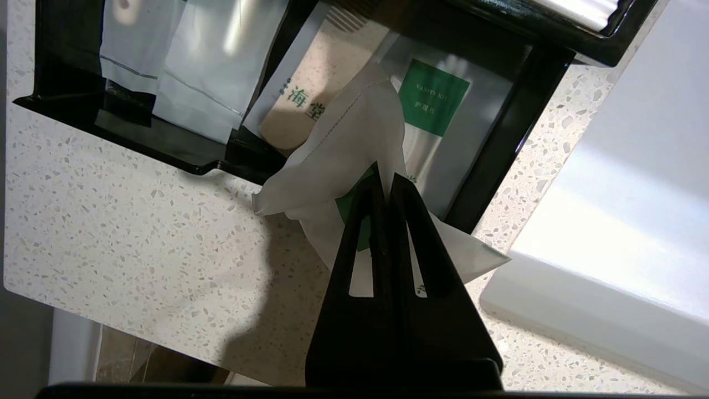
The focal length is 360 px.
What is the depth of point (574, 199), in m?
0.350
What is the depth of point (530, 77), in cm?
16.2
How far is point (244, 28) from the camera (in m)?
0.167
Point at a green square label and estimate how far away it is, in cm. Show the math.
Pixel: (432, 92)
Endpoints: (417, 127), (441, 70)
Span in the image = √((441 − 417)² + (127 − 70)²) = 62 px
Actual span ≈ 2.8 cm
Distance from the camera = focal length × actual span ÷ span in the image = 360 × 2.8 ÷ 62 = 16.3 cm
